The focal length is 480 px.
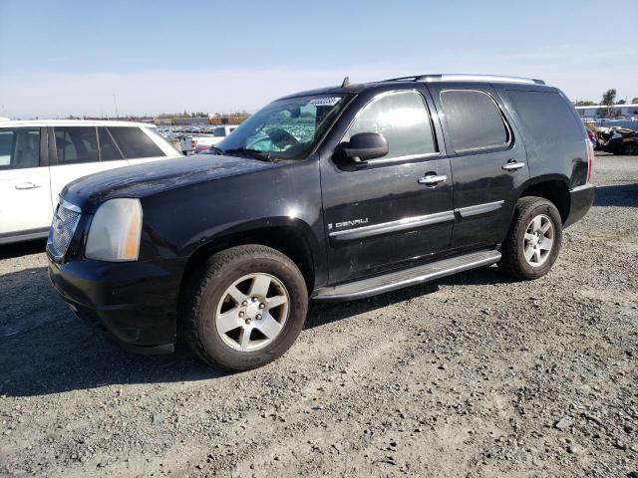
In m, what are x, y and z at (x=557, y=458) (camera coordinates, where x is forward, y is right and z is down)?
(2.28, 1.14, 1.05)

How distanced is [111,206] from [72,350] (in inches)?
52.7

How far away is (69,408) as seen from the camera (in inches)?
111

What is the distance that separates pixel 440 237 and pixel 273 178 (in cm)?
158

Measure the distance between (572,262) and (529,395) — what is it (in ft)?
10.0

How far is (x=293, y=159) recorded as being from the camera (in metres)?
3.42

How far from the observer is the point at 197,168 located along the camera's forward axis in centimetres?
333

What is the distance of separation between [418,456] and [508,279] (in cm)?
294

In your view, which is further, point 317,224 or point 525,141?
point 525,141

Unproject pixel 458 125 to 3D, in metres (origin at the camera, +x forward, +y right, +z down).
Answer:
(4.10, 1.19, -0.97)

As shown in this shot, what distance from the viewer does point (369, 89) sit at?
3768 mm

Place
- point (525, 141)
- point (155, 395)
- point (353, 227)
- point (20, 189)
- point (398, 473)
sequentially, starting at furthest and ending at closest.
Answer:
point (20, 189), point (525, 141), point (353, 227), point (155, 395), point (398, 473)

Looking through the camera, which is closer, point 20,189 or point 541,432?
point 541,432

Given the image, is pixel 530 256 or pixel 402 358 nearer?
pixel 402 358

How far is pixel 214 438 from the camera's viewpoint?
2.52 metres

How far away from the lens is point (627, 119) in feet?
117

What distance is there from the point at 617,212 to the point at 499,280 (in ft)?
14.7

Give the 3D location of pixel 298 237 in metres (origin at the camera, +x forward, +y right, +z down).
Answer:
(3.30, -0.14, -0.01)

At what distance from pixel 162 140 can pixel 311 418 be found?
544 cm

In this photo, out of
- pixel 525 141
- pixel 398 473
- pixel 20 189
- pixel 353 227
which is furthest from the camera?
pixel 20 189

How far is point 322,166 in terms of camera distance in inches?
133

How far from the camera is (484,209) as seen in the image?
13.8 ft

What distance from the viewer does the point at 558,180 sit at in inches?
187
